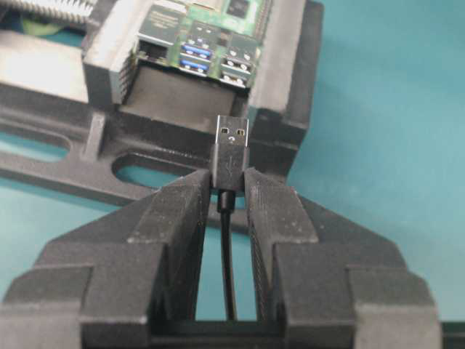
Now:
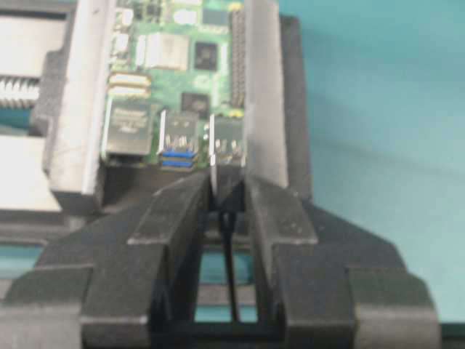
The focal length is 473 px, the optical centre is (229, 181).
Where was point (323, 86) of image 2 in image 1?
[345, 70]
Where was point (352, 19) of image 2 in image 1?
[379, 27]
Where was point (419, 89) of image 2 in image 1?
[434, 86]
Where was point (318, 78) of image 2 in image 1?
[342, 64]
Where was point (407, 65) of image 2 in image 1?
[426, 67]
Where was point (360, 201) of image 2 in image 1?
[364, 159]
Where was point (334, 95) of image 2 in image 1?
[354, 78]
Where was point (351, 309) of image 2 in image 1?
on the gripper
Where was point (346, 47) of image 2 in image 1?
[371, 46]
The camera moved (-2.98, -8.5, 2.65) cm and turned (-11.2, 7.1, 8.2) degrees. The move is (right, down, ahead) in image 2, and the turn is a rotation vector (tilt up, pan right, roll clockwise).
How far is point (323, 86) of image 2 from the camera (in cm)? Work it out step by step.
Match in image 1: (345, 70)
Lens distortion: small
Without the rotation = (345, 70) rotated by (11.2, -7.1, -8.2) degrees = (266, -42)
Shift in y = -42 - 86 = -128 px
Pixels from centre = -42 - 181 = -223 px
Depth = (focal length * move down - pixels from centre * move ahead) / shift = (473 * (-8.5) - (-223) * 2.65) / (-128) = (-4020.5 - (-590.95)) / (-128) = -3429.55 / (-128) = 26.8 cm
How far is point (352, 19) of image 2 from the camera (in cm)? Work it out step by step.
Match in image 1: (379, 27)
Lens distortion: small
Without the rotation = (379, 27) rotated by (11.2, -7.1, -8.2) degrees = (296, -95)
Shift in y = -95 - 19 = -114 px
Pixels from centre = -95 - 181 = -276 px
Depth = (focal length * move down - pixels from centre * move ahead) / shift = (473 * (-8.5) - (-276) * 2.65) / (-114) = (-4020.5 - (-731.4)) / (-114) = -3289.1 / (-114) = 28.9 cm
